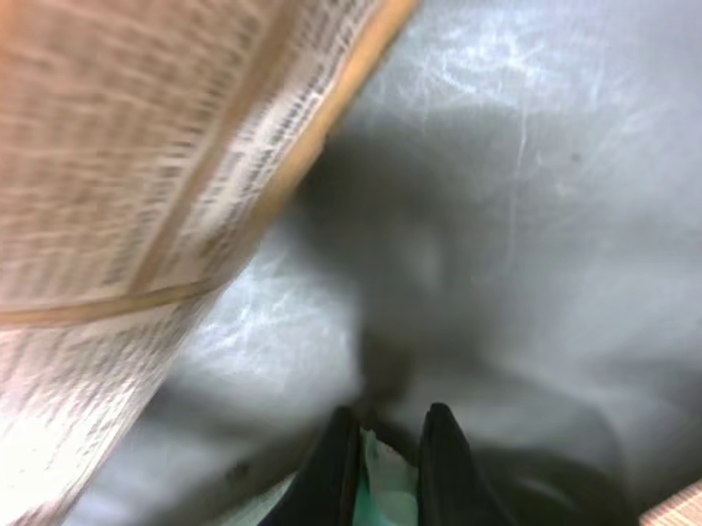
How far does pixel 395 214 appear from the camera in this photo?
3.55 inches

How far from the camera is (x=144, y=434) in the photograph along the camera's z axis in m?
0.120

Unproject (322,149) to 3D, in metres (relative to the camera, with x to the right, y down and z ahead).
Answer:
(-0.005, -0.020, 0.085)

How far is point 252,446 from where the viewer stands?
4.73 inches

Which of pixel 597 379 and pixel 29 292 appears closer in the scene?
pixel 29 292

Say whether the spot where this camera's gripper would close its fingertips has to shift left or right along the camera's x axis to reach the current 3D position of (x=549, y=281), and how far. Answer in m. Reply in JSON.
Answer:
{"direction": "right", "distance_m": 0.036}

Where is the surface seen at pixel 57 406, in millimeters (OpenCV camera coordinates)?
(-40, 20, 67)

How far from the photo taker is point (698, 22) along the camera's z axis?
0.073 metres

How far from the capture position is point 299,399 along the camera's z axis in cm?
11.3

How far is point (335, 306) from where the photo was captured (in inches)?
3.94

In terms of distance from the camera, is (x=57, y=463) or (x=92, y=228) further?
(x=57, y=463)

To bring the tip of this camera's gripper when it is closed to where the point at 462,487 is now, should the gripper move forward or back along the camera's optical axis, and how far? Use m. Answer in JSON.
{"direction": "back", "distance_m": 0.032}

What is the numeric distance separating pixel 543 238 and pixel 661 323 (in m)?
0.035

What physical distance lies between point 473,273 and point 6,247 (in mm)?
75

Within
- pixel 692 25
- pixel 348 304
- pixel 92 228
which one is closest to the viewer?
pixel 92 228

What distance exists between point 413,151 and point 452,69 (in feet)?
0.049

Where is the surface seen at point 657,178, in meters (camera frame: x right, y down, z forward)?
(0.057, -0.016, 0.084)

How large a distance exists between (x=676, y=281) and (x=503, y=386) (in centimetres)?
4.3

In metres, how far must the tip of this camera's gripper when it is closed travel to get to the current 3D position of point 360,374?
0.016

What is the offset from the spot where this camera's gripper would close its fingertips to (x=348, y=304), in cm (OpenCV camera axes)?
(-0.5, -2.5, 0.5)

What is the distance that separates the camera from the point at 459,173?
3.38 inches

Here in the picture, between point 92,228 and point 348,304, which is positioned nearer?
point 92,228

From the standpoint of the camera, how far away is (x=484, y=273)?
0.312ft

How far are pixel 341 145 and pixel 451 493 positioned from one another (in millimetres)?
58

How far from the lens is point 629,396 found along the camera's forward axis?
0.353 ft

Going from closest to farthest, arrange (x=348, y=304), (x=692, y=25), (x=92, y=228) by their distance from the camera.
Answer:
(x=92, y=228), (x=692, y=25), (x=348, y=304)
